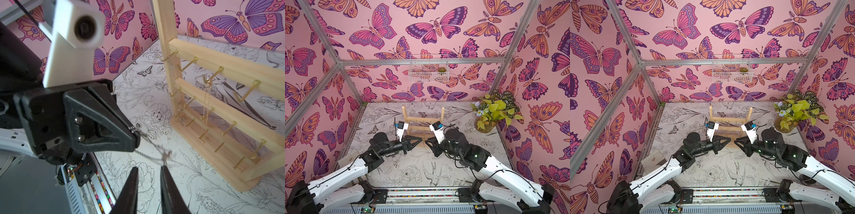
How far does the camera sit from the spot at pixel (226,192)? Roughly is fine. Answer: 28 centimetres
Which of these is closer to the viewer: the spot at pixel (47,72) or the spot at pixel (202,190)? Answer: the spot at pixel (47,72)
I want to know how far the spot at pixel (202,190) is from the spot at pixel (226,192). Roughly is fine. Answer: 5 centimetres
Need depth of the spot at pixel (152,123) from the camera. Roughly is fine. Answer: 45 centimetres
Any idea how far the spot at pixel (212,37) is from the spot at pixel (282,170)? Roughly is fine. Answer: 57 centimetres
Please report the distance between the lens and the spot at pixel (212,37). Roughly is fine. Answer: 58 centimetres
